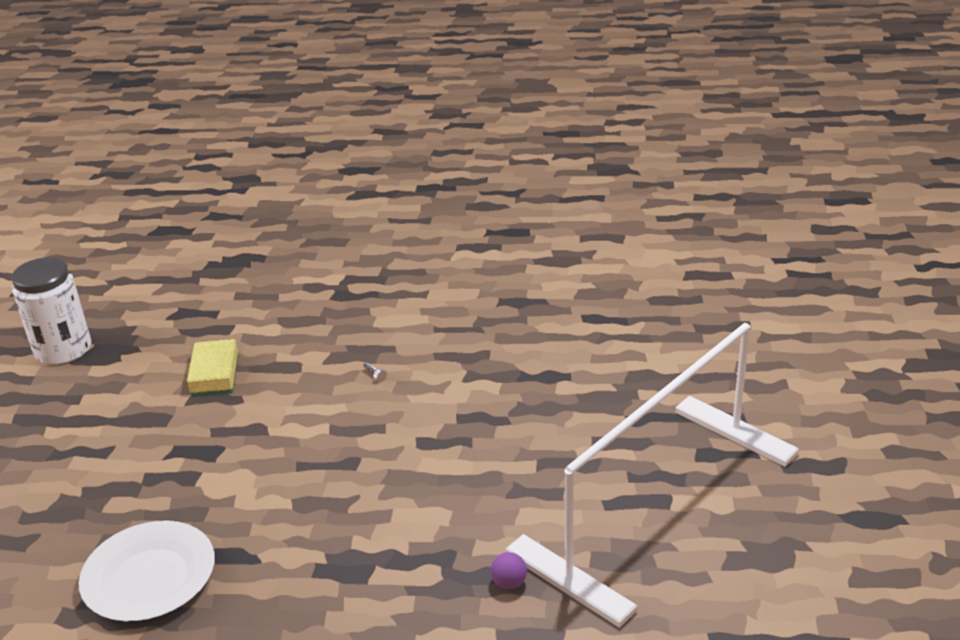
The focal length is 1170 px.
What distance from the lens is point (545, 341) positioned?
165.0 centimetres

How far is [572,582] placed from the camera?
4.156ft

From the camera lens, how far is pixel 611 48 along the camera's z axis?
98.72 inches

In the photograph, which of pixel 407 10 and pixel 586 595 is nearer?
pixel 586 595

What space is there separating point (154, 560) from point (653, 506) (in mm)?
577

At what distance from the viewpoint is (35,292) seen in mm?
1585

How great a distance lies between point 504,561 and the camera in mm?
1260

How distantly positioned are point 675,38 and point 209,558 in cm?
166.9

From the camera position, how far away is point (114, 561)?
1.33m

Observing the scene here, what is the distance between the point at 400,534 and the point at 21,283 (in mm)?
647

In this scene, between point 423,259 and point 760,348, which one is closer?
point 760,348

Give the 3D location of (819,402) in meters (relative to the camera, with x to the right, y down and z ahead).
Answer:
(0.438, 0.106, 1.514)

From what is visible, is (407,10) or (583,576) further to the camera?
(407,10)

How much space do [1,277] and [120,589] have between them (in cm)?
75.8

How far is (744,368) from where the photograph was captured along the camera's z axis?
4.618ft

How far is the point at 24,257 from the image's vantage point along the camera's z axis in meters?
1.90

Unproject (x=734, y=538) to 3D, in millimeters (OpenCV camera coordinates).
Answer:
(287, 247, 1325)
